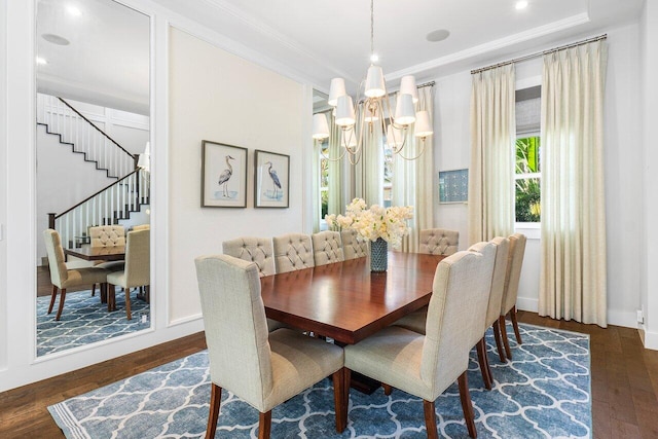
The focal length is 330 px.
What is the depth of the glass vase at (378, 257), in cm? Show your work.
Edge pixels: (379, 237), (378, 273)
Real size ≈ 26.9 cm
Size in pixels = √((379 - 378)² + (273 - 237)²) = 36 px
Depth = focal length · real size / size in pixels = 330 · 26.9 / 36 = 246.6 cm
